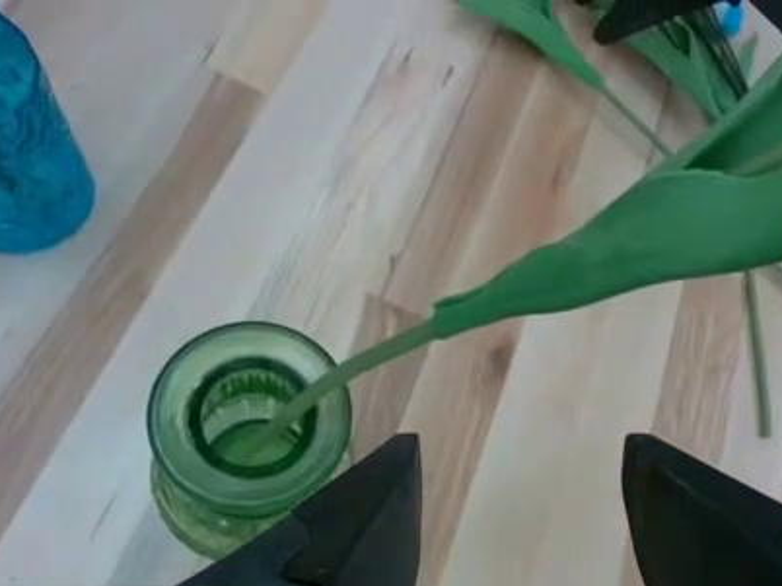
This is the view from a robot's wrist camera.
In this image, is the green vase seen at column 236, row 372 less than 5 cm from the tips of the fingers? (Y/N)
N
